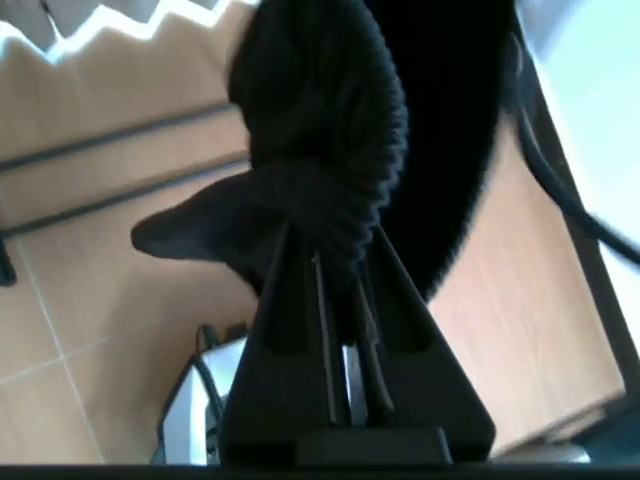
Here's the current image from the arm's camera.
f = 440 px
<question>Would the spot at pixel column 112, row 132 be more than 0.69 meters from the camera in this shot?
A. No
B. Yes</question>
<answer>B. Yes</answer>
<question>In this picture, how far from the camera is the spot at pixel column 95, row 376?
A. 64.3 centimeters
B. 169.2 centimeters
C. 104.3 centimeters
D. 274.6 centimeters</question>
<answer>C. 104.3 centimeters</answer>
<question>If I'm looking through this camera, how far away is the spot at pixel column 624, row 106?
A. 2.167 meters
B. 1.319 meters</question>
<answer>B. 1.319 meters</answer>
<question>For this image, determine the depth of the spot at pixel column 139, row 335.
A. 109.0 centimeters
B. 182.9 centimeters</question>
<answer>A. 109.0 centimeters</answer>
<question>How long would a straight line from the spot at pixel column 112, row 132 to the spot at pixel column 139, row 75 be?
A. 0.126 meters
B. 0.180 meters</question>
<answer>B. 0.180 meters</answer>
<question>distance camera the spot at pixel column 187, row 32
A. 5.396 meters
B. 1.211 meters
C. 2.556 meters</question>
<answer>B. 1.211 meters</answer>
